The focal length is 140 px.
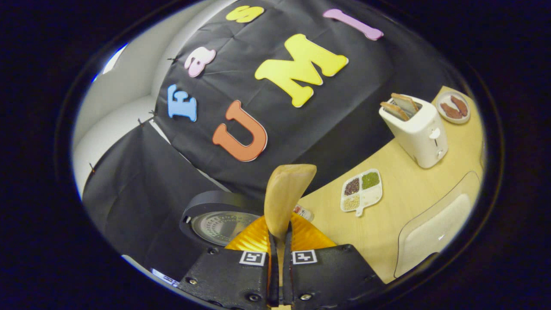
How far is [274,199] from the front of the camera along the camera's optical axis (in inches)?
3.65

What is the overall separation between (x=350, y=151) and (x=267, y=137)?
0.396 metres

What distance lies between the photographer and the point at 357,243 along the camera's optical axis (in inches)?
10.40

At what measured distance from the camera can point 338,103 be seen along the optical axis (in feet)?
1.635

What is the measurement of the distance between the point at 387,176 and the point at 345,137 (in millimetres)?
265

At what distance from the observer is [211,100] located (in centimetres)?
65.2

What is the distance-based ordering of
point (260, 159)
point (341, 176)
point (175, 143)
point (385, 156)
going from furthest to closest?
point (175, 143)
point (260, 159)
point (341, 176)
point (385, 156)

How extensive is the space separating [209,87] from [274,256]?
824 mm

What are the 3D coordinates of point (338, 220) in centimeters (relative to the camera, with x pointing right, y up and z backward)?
(22.5, -26.3, -40.8)

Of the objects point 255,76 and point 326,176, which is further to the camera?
point 326,176

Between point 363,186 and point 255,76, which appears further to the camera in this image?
point 255,76

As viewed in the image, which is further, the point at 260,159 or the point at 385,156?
the point at 260,159

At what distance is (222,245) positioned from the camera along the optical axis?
0.265 m

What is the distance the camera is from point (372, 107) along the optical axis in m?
0.446

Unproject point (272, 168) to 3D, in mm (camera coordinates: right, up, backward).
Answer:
(-16, -80, -722)

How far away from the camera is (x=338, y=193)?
536mm

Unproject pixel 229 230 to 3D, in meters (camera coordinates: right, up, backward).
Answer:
(-0.101, -0.190, -0.254)

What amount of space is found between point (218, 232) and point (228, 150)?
0.564 meters

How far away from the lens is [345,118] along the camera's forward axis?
512 mm

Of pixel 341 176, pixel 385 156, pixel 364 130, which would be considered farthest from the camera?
pixel 341 176

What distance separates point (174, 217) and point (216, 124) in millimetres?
701

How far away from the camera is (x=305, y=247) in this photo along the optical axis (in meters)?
0.073

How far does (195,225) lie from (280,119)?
55.1 cm
